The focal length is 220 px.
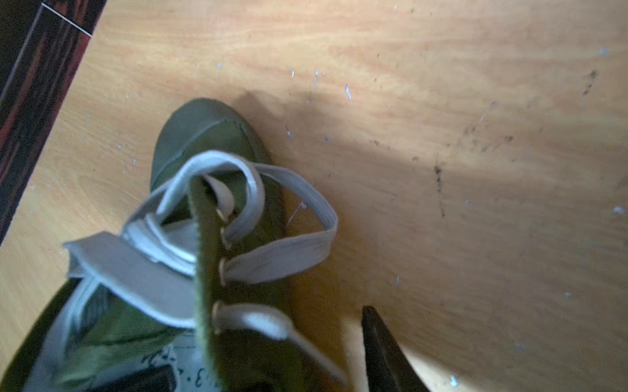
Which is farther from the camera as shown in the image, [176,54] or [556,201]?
[176,54]

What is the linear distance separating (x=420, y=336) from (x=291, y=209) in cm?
9.8

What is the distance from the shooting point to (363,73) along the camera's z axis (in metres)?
0.149

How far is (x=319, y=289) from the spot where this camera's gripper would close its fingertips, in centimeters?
3.8

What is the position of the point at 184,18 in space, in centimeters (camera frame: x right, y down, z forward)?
(-14.9, -18.5, 24.8)

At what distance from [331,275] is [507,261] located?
3.43 inches

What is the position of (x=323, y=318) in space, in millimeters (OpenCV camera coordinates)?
(4, 68, 129)

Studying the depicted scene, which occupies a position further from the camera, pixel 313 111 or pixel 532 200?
pixel 313 111

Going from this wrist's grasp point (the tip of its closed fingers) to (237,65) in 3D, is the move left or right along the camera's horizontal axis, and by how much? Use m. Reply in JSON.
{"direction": "left", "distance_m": 0.072}

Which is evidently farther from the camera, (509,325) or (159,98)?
(159,98)

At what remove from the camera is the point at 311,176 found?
0.487 feet

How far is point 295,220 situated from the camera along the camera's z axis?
0.485 ft

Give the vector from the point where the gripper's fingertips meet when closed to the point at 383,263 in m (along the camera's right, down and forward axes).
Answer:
(0.037, -0.015, 0.027)

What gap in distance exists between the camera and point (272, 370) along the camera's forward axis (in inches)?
2.98

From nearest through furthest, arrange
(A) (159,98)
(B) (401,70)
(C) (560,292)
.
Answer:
1. (C) (560,292)
2. (B) (401,70)
3. (A) (159,98)

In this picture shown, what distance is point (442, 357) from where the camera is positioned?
10.5 centimetres

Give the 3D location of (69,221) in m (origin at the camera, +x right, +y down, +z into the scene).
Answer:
(-0.293, 0.030, 0.261)

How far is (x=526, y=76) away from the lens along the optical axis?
0.114 metres

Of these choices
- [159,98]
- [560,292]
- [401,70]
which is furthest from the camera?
[159,98]

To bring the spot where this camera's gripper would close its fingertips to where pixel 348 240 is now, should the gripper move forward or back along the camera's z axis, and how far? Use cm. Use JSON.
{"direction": "forward", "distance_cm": 3.7}

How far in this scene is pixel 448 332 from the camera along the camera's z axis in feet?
0.348

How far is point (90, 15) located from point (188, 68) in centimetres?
34.4

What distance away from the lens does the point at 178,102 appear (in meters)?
0.220

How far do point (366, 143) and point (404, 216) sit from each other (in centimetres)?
4.7

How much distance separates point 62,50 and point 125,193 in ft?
1.176

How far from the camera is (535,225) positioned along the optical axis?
10.1 cm

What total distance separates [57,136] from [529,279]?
531 mm
